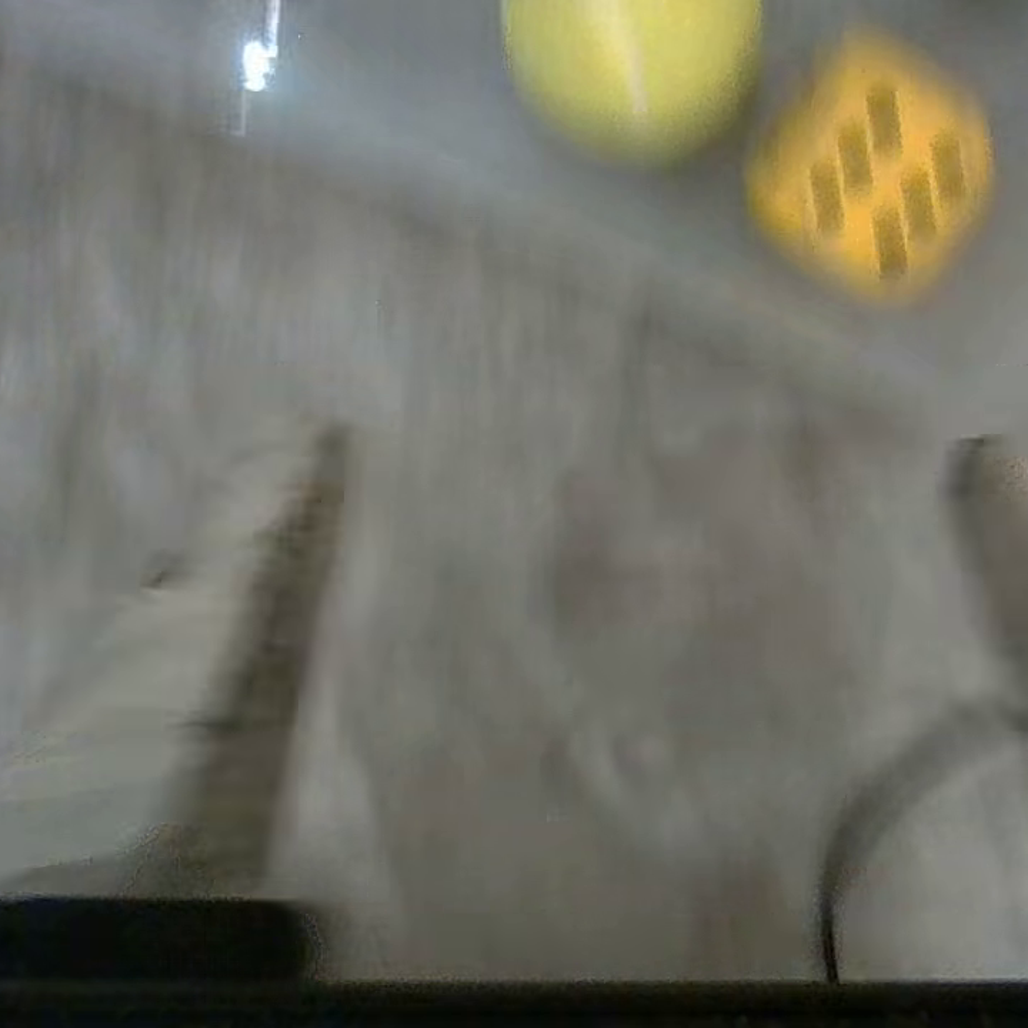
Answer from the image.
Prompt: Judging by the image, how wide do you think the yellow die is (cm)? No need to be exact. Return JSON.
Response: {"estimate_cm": 6}

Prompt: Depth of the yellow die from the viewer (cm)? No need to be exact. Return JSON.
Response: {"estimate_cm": 25}

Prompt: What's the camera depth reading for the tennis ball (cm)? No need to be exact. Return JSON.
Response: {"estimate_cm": 23}

